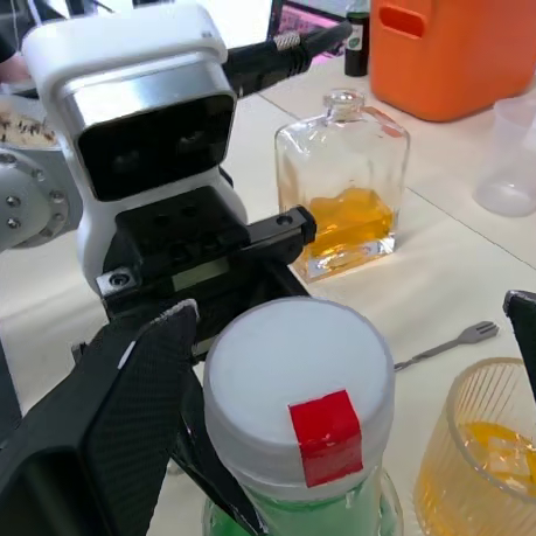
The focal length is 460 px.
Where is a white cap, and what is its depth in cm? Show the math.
Pixel: (297, 361)
Opposite edges: (299, 298), (299, 500)
Size in the image = 500 - 298 = 202 px
True size ≈ 4.0 cm
Depth = focal length × true size / size in the image = 460 × 4.0 / 202 = 9.1 cm
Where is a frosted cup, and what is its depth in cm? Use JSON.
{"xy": [512, 152], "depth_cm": 42.1}
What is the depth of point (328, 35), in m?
0.147
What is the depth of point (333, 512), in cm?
9.2
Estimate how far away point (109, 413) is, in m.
0.062
